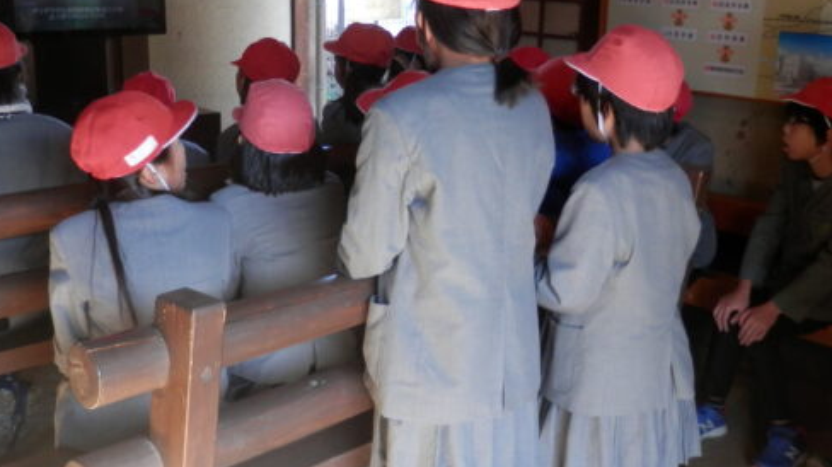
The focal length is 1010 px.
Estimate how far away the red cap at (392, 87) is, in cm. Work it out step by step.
Edge pixels: (358, 109), (421, 69)
True span ≈ 16.5 cm
Apparent span = sqrt((421 - 358)^2 + (109 - 69)^2) = 75 px
Depth = focal length * true span / apparent span = 1010 * 16.5 / 75 = 222.2 cm
